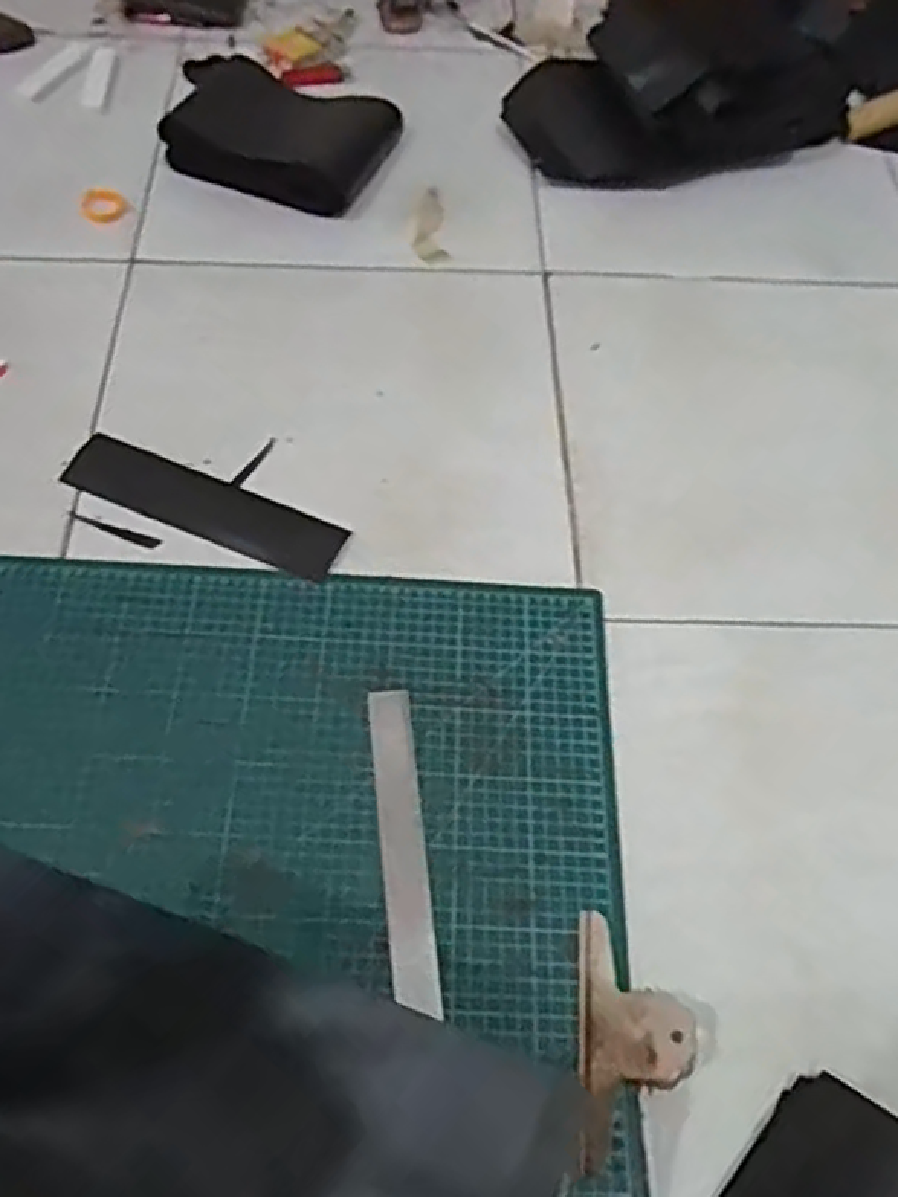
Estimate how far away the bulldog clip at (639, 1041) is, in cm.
54.6
